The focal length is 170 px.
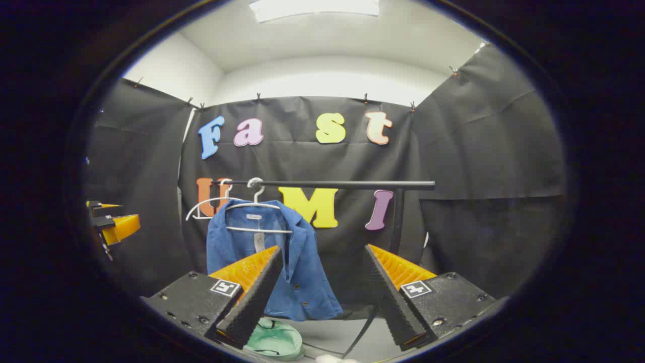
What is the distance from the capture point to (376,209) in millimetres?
978

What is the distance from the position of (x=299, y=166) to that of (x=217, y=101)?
4.388 ft

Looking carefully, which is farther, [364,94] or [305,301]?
[364,94]

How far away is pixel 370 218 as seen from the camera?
983 millimetres

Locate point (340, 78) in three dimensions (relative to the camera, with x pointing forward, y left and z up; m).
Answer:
(1.154, -0.150, 1.088)

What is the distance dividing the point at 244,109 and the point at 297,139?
55.6 cm

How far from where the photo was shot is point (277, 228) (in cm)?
51.9

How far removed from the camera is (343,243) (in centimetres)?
96.8

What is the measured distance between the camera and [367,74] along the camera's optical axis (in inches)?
44.99

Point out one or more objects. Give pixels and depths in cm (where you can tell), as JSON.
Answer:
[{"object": "blue jacket", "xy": [297, 262], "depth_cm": 45.3}, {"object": "black rail", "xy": [343, 184], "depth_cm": 34.0}, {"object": "pale green hamper", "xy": [274, 339]}, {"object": "white hanger", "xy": [259, 231]}]

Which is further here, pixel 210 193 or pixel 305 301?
pixel 210 193

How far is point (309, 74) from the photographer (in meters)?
1.199

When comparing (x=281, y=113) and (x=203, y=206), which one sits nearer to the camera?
(x=203, y=206)

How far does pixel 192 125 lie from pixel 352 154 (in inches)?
54.14

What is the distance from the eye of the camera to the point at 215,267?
40.8 cm

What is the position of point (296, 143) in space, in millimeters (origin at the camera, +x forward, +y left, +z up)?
(1022, 179, 311)

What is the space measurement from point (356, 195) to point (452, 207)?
595mm

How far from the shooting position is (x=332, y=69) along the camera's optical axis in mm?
1182
